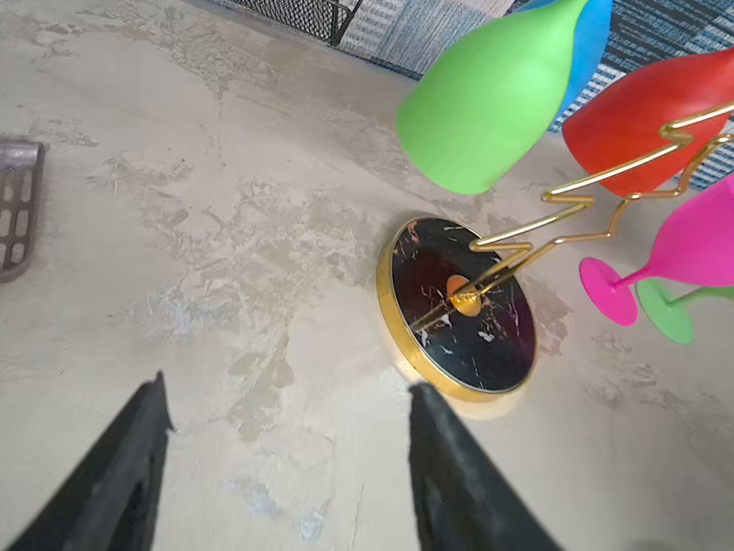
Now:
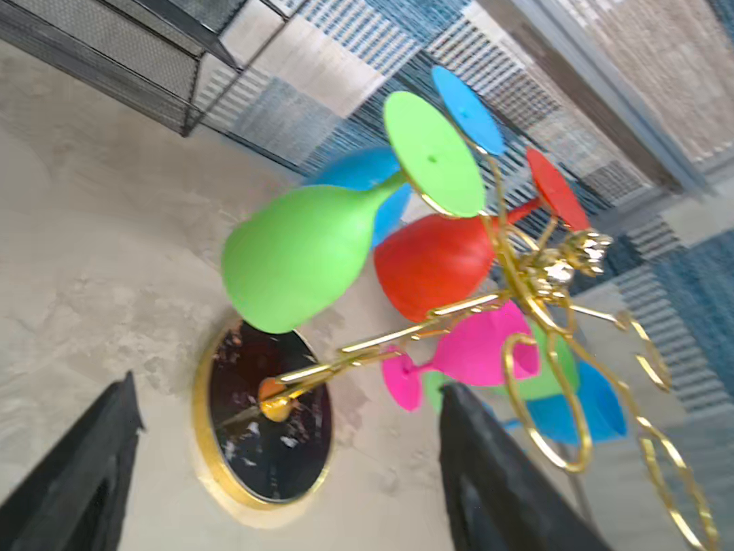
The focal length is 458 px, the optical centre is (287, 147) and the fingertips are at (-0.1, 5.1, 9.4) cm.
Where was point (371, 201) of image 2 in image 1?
[571, 5]
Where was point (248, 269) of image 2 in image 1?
[432, 119]
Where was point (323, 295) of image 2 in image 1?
[524, 132]
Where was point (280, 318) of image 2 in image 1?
[470, 170]
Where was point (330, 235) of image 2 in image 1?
[528, 57]
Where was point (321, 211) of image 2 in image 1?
[513, 36]
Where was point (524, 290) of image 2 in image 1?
out of view
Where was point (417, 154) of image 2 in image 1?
out of view
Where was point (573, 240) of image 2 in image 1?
out of view
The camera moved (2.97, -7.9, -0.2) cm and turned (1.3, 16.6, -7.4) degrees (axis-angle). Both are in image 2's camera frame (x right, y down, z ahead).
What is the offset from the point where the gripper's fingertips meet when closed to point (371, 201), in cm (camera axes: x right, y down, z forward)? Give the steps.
In image 1: (571, 5)
Lens distortion: small, but non-square pixels can throw off triangulation
Depth by eye ≈ 27.8 cm
Right of the camera ≈ 5.1 cm
Down from the camera ≈ 3.0 cm
From the fingertips = (right, down, depth) - fingertips = (5.1, 3.0, 27.8) - (-0.1, 5.1, 9.4) = (5.2, -2.1, 18.4) cm
Is that point where the fingertips would close? no
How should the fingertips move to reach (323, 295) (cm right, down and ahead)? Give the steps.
In image 1: (524, 132)
Lens distortion: small, but non-square pixels can throw off triangulation
Depth by eye ≈ 29.4 cm
Right of the camera ≈ 2.3 cm
Down from the camera ≈ 8.9 cm
From the fingertips = (right, down, depth) - fingertips = (2.3, 8.9, 29.4) - (-0.1, 5.1, 9.4) = (2.4, 3.8, 20.0) cm
Is that point where the fingertips would close? no
